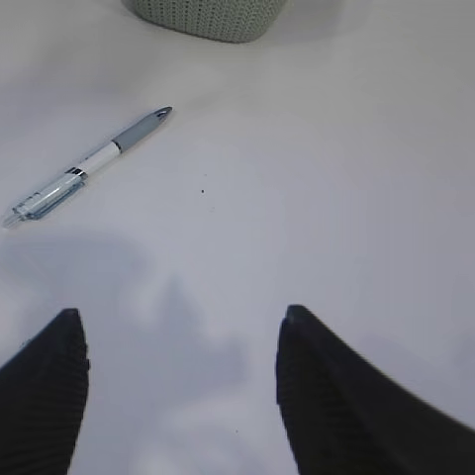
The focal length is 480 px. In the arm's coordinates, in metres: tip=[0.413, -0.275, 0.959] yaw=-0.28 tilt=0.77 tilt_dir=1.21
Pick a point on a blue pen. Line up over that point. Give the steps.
Blue pen: at (86, 168)
Where the gripper would land: (150, 361)
Error right in the picture ≈ -0.046 m
Error up in the picture ≈ 0.128 m
Picture right, in the arm's axes = (cos(yaw), sin(yaw)) = (cos(-0.28), sin(-0.28)) = (0.961, -0.276)
Picture up, in the arm's axes = (-sin(yaw), cos(yaw)) = (0.276, 0.961)
Move = error right × picture right + error up × picture up = -0.046 × (0.961, -0.276) + 0.128 × (0.276, 0.961) = (-0.009, 0.136) m
Goal = tip + move = (0.413, -0.275) + (-0.009, 0.136) = (0.404, -0.139) m
Distance to move = √((-0.009)² + 0.136²) = 0.136 m
Lined up before the move (within 0.02 m)? 0.136 ≥ 0.02, so no
